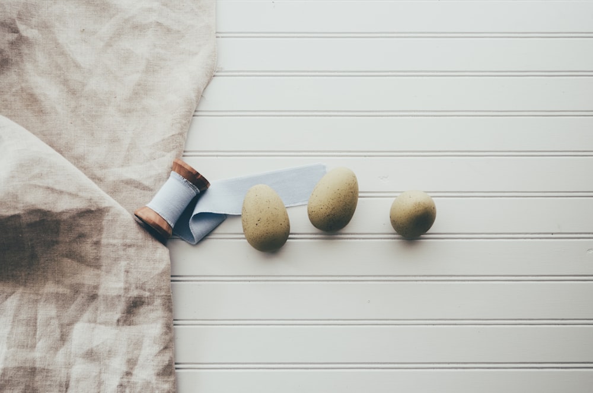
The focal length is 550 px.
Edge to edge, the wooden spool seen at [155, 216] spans 3 cm.
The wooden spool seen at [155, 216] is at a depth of 46 cm.
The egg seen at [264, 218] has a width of 4 cm.
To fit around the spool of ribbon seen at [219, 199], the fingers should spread 7 cm.
